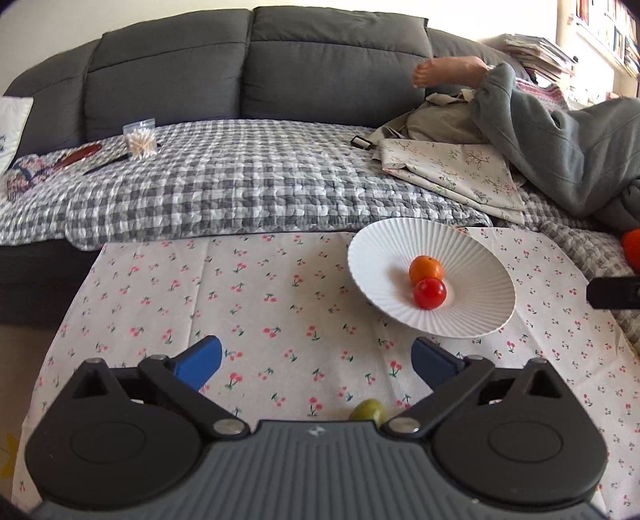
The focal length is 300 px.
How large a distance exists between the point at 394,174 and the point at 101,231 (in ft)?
1.624

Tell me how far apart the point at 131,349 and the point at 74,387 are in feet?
0.792

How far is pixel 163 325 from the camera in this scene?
0.959 feet

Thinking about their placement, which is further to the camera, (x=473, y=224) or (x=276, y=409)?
(x=473, y=224)

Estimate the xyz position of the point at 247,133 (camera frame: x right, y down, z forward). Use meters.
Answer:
(-0.166, -0.328, 0.660)

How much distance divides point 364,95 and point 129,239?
28.77 inches

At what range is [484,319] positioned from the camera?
0.942 ft

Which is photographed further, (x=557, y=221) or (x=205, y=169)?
(x=557, y=221)

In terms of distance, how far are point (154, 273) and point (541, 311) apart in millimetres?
537

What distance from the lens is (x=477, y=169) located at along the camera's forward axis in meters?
0.558

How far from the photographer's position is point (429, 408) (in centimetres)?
6.6

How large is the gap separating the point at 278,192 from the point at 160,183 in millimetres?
192

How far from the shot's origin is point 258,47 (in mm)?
730

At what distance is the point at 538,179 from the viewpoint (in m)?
0.491

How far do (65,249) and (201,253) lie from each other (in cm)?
28.0

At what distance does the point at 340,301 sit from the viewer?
33.6cm

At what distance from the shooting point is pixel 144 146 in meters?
0.506

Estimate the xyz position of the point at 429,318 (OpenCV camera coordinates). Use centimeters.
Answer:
(12.1, 5.3, 29.9)

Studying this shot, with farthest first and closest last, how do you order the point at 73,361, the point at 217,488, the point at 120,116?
the point at 120,116 > the point at 73,361 > the point at 217,488

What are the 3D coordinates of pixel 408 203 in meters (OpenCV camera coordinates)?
(0.149, -0.105, 0.456)

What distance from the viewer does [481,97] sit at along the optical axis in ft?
1.670

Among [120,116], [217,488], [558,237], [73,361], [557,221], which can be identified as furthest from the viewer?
[120,116]

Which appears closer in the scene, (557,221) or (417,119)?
(557,221)
